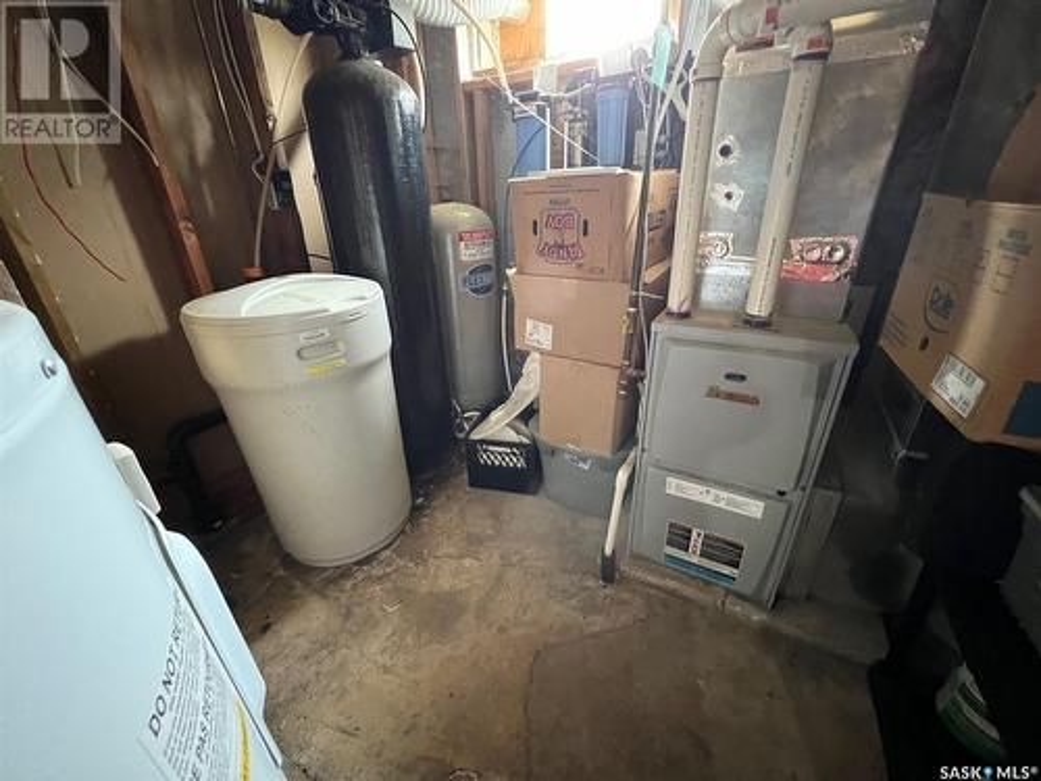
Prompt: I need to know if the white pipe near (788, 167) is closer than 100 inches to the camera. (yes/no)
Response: yes

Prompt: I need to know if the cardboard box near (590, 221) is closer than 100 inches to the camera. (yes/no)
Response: yes

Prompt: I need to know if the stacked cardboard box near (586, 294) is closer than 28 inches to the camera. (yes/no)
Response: no

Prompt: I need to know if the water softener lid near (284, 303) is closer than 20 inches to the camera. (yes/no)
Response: no

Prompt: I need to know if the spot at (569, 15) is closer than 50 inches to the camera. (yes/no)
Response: no

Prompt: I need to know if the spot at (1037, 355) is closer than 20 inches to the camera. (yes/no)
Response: no

